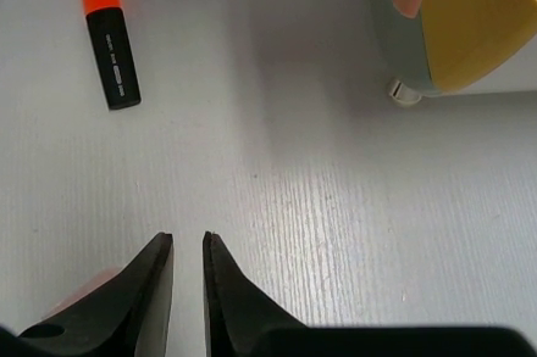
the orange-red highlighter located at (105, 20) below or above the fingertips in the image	above
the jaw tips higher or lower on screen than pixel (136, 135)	lower
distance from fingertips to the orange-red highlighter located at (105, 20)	25.1 cm
